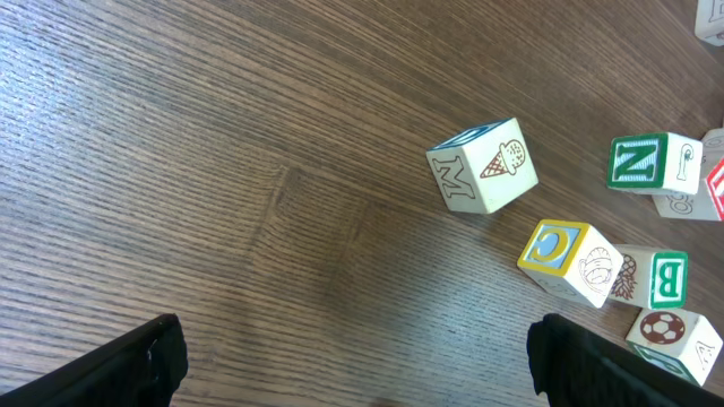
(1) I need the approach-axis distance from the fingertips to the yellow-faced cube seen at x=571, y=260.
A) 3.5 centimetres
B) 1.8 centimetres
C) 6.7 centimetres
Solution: C
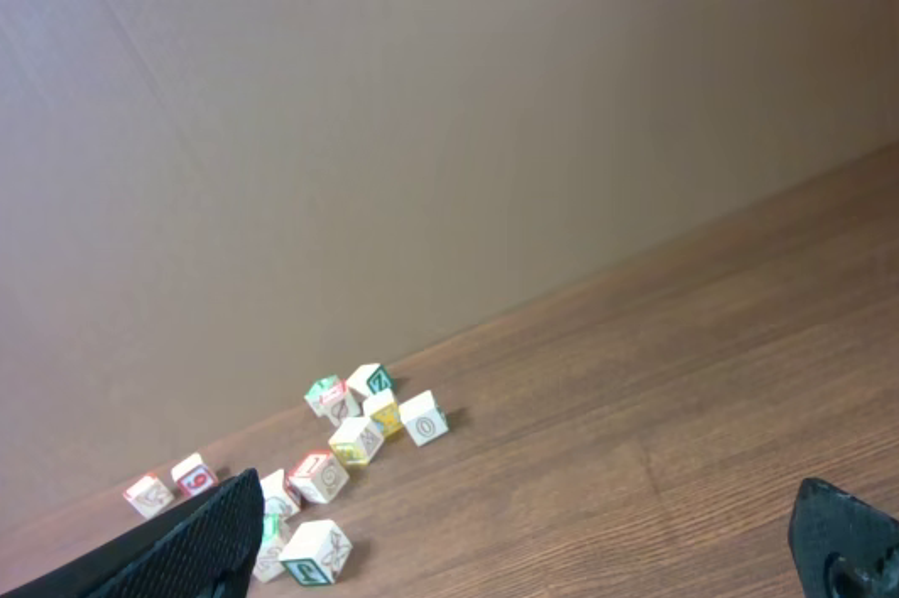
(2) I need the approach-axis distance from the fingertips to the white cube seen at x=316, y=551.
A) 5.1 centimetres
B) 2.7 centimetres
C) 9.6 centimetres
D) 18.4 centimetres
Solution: D
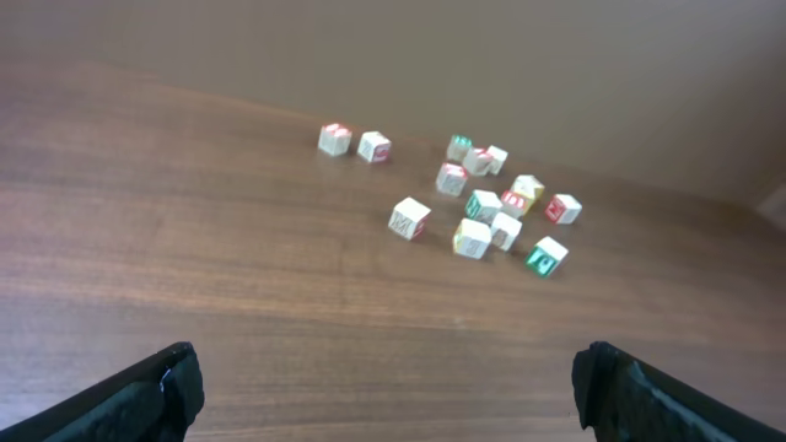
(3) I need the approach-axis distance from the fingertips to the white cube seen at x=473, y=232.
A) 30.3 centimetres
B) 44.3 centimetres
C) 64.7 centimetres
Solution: A
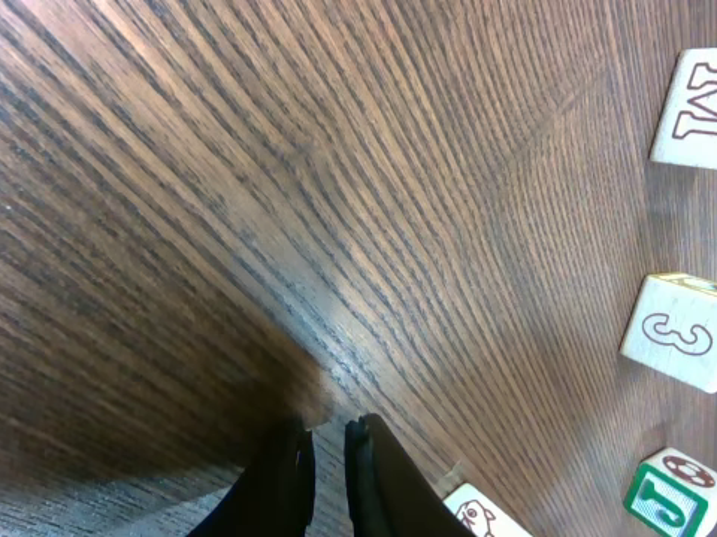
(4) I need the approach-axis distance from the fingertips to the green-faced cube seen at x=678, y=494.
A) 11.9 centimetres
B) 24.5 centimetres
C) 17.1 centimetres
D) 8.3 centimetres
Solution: D
